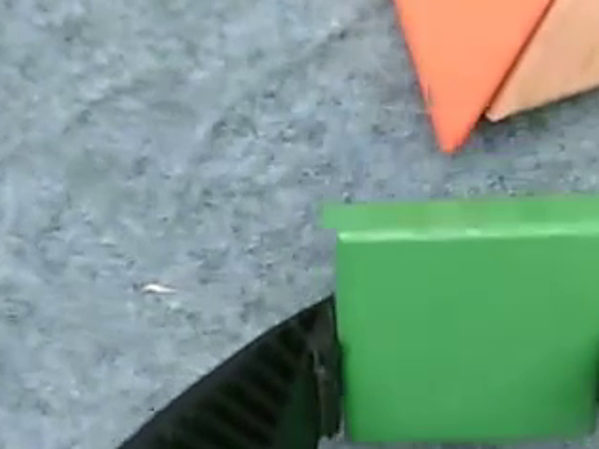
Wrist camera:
Now determine: the green square at 478,312 or pixel 90,290, which is farther from the camera?
Answer: Pixel 90,290.
How far do you reckon the green square at 478,312 is from pixel 187,193?
Answer: ~4.5 cm.
Tell me the distance from the viewpoint to pixel 386,229.
Answer: ~11.3 cm.
